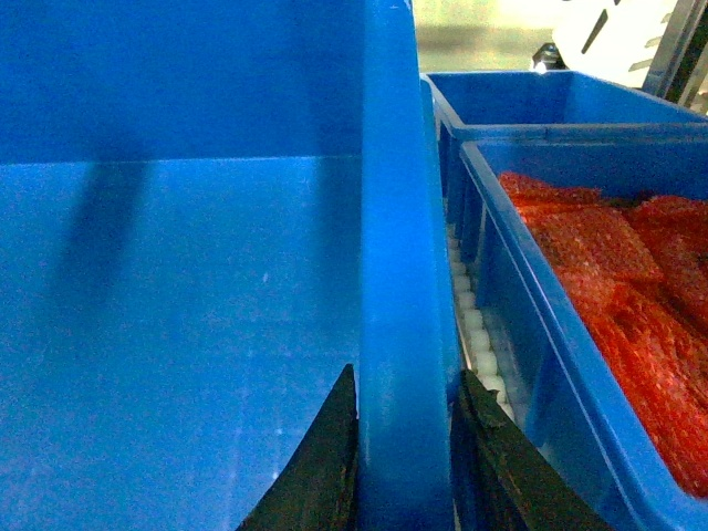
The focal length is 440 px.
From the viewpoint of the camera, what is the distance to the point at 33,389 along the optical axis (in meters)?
0.246

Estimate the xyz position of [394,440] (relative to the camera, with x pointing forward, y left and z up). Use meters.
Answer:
(0.075, -0.005, -0.028)

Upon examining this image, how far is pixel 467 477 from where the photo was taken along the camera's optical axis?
0.086m

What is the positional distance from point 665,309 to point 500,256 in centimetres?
18.3

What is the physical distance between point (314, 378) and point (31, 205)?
0.243 metres

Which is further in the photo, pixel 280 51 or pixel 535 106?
pixel 535 106

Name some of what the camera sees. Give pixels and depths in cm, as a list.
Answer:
- roller strip (476, 321): 43.7 cm

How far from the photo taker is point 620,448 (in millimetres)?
199

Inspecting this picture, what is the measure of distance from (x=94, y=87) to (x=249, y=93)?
3.74 inches

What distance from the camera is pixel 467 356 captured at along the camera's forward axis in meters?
0.435

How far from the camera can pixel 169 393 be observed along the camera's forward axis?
241 millimetres

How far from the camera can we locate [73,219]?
0.997 ft

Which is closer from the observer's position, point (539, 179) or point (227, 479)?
point (227, 479)

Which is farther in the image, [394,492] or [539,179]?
[539,179]

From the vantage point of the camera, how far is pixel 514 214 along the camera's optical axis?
40.5cm

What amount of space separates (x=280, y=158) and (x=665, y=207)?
17.86 inches

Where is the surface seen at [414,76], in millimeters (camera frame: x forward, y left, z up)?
(131, -15, 59)

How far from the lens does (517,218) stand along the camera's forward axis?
1.302 ft
